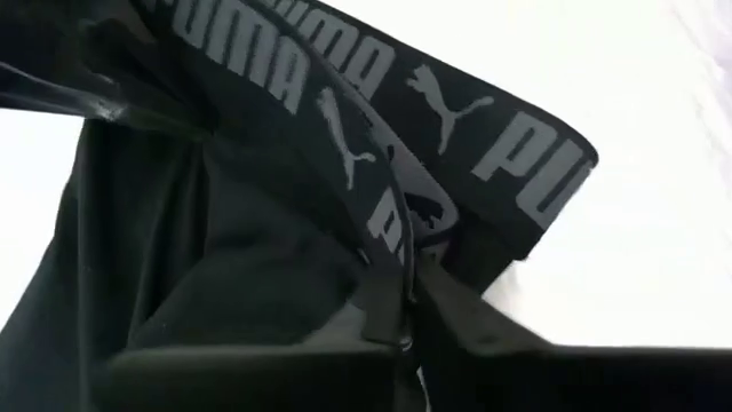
Prompt: 10cm — is the surface at column 642, row 101 closer than that to the camera? Yes or no?
Response: no

Prompt: depth of the surface at column 52, row 340
[centimeters] A rough figure will do.
Response: roughly 18cm

Prompt: From the surface at column 112, row 208, how far is the surface at column 235, row 164? [centimeters] A rough figure will do.
Response: roughly 7cm

